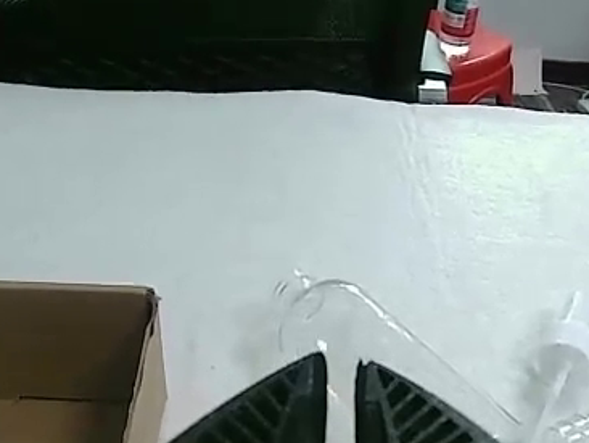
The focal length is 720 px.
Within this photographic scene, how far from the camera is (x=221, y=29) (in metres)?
0.679

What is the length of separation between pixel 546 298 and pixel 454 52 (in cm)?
100.5

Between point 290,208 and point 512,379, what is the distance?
146 mm

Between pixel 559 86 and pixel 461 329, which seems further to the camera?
pixel 559 86

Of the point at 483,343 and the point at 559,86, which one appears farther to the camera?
the point at 559,86

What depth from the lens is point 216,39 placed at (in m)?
0.682

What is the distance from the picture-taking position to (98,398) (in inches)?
10.23

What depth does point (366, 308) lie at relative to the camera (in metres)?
0.311

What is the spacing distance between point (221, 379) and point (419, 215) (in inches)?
5.66

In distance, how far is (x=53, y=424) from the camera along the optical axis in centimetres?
25.4

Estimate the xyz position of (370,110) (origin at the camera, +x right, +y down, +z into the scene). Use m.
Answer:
(0.048, -0.070, 0.460)

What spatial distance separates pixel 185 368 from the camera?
0.920 feet

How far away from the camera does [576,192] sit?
39.0cm

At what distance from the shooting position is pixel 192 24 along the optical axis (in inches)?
26.75

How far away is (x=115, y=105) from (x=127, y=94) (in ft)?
0.055

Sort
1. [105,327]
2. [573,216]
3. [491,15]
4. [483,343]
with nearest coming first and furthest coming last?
[105,327] < [483,343] < [573,216] < [491,15]

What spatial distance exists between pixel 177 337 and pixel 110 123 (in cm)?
18.2

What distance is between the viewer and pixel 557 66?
199.9 centimetres

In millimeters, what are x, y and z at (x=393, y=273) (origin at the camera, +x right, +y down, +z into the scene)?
(45, 24, 331)

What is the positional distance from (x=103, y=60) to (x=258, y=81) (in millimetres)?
138

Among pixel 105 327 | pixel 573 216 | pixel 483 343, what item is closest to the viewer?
pixel 105 327

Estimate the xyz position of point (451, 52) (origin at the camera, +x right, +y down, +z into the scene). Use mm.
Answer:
(272, -294, 1253)

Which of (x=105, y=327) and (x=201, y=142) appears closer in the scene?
(x=105, y=327)
